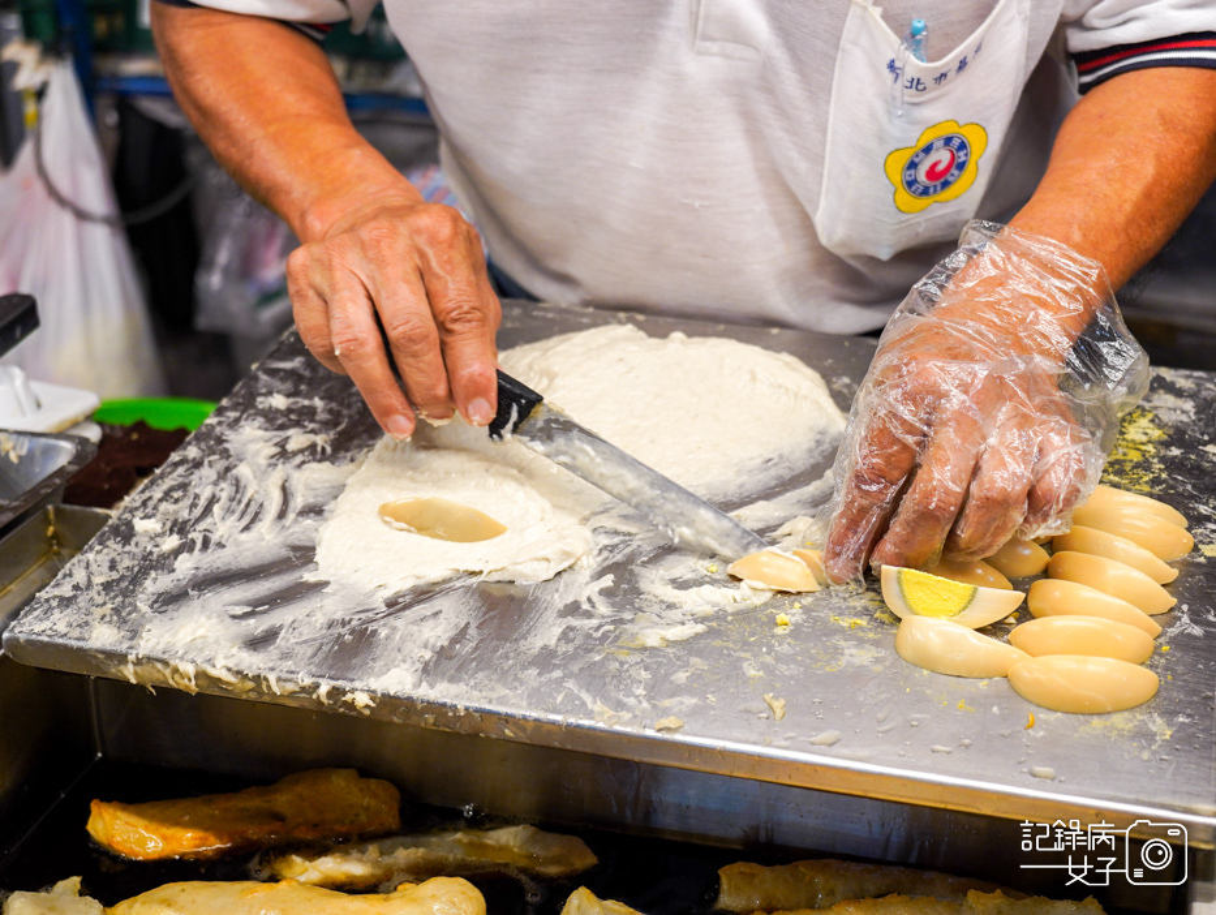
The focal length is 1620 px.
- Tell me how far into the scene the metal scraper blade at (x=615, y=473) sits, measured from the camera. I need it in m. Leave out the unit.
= 0.717
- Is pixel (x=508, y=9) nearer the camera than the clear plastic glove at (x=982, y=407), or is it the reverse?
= clear plastic glove at (x=982, y=407)
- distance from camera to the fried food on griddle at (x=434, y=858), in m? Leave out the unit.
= 0.672
